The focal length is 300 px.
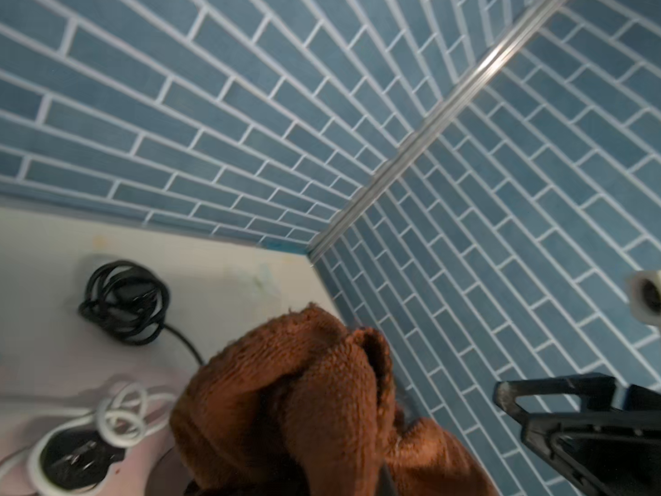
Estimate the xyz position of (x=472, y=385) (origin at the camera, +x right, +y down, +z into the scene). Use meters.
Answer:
(0.293, 0.265, 0.599)

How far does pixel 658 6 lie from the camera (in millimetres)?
502

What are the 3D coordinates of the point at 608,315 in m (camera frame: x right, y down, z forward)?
(0.475, 0.107, 0.491)

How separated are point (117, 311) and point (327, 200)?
47.6 centimetres

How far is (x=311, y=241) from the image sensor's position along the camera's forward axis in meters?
0.845

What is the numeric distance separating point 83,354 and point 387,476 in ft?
1.251

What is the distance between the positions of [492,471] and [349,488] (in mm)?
700

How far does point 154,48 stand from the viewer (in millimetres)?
357

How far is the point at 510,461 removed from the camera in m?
0.549

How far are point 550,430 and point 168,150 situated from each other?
0.514m

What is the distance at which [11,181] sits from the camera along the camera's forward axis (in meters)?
0.382

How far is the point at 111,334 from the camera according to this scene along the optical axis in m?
0.348

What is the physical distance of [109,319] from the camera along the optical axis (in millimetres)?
341

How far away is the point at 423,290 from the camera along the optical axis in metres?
0.672

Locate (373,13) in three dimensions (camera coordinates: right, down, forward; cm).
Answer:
(6.3, -31.3, 45.2)

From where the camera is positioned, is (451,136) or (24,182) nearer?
(24,182)

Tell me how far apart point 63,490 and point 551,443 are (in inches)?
13.81

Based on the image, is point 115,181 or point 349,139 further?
point 349,139

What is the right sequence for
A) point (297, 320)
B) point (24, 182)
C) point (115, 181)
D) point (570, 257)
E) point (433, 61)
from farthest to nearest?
1. point (433, 61)
2. point (570, 257)
3. point (115, 181)
4. point (24, 182)
5. point (297, 320)

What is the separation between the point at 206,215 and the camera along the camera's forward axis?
22.93 inches

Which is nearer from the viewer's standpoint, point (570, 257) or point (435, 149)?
point (570, 257)

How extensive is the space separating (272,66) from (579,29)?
566 millimetres

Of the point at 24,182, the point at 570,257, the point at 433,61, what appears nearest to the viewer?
the point at 24,182
